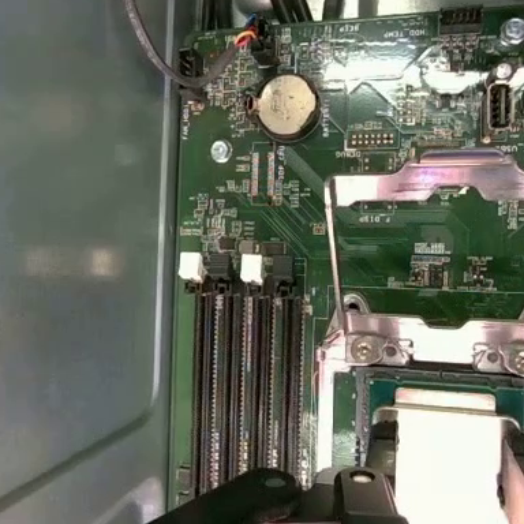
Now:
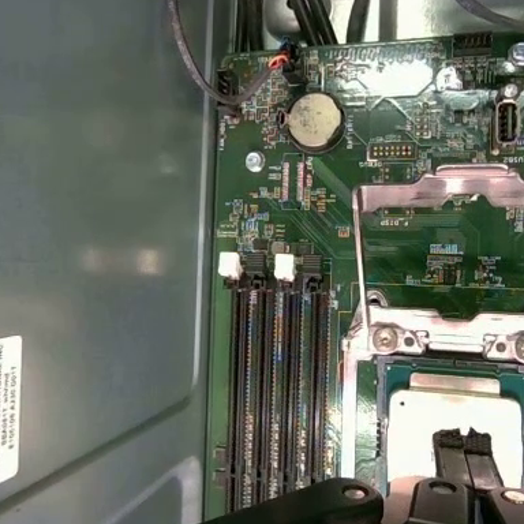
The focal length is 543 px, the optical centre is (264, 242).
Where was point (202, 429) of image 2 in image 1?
[164, 447]
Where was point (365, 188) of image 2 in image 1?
[339, 179]
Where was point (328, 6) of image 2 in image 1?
out of view
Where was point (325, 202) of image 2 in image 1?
[298, 196]
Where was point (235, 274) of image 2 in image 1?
[197, 277]
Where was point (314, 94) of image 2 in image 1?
[286, 76]
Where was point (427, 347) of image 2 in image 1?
[411, 357]
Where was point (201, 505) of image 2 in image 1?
out of view
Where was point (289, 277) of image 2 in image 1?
[258, 280]
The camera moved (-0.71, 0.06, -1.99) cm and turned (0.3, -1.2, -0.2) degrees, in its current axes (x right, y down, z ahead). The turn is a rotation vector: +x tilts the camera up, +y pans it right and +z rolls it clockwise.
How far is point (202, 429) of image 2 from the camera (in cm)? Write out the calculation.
Match in image 1: (164, 447)
Lens distortion: small
With the camera's turn undone = (164, 447) rotated by (-0.3, 1.2, 0.2) degrees = (175, 449)
Parallax in x = 175 - 202 = -27 px
Pixels from centre = 175 - 264 = -89 px
Depth = (focal length · move right - pixels from centre · move ahead) / parallax = (543 · (-0.71) - (-89) · (-1.99)) / (-27) = (-385.53 - 177.11) / (-27) = -562.64 / (-27) = 20.8 cm
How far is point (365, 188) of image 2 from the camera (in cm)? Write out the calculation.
Match in image 1: (339, 179)
Lens distortion: small
With the camera's turn undone = (339, 179) rotated by (-0.3, 1.2, 0.2) degrees = (351, 182)
Parallax in x = 351 - 365 = -14 px
Pixels from centre = 351 - 264 = 87 px
Depth = (focal length · move right - pixels from centre · move ahead) / parallax = (543 · (-0.71) - 87 · (-1.99)) / (-14) = (-385.53 - (-173.13)) / (-14) = -212.4 / (-14) = 15.2 cm
